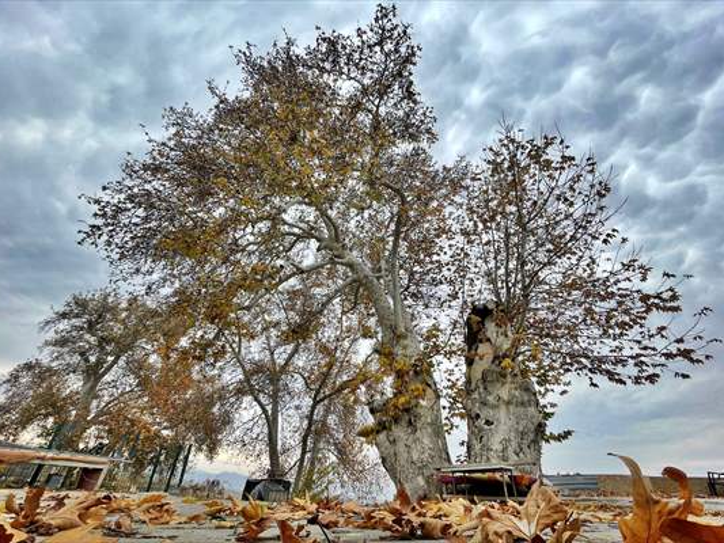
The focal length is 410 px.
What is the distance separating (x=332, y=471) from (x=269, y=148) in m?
5.56

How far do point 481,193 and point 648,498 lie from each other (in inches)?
362

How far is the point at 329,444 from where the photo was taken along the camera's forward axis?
1799 cm

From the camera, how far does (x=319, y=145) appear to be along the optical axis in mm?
7438

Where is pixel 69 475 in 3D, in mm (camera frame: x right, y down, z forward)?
(-8653, 6061, 12406)

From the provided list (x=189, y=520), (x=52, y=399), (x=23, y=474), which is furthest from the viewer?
(x=52, y=399)

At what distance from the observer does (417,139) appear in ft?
32.4

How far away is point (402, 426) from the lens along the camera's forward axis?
23.2ft

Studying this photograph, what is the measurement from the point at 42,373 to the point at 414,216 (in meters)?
21.0

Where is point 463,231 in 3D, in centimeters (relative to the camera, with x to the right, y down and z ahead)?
(247, -98, 981)

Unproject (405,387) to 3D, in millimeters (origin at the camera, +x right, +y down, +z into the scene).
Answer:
(780, 2055, 7236)

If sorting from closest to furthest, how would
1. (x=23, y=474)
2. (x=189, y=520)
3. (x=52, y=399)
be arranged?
(x=189, y=520)
(x=23, y=474)
(x=52, y=399)

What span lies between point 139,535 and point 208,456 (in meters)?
20.0

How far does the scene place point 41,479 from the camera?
13.3 m

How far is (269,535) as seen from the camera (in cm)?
165

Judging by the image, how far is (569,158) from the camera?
25.8 ft

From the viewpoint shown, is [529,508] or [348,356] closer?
[529,508]

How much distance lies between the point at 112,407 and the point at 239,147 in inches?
745

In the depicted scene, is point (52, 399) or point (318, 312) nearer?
point (318, 312)

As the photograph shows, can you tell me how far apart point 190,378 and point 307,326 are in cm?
1003

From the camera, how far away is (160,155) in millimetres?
8768

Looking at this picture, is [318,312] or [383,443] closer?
[383,443]

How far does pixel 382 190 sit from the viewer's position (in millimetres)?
9886
